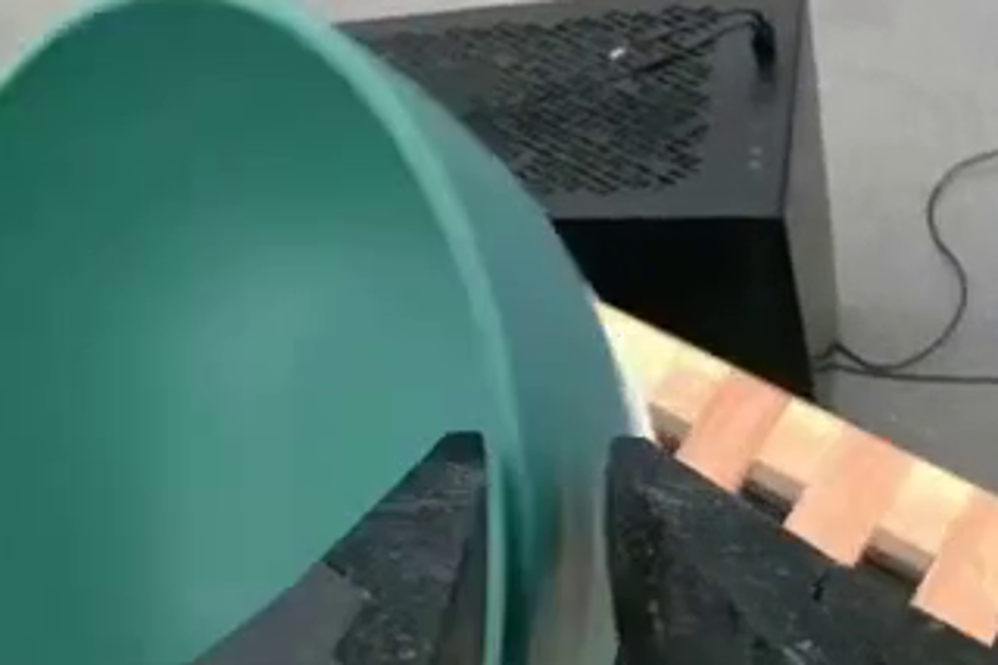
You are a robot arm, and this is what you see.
Euclidean distance to the teal bowl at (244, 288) from fingertips - 9 centimetres
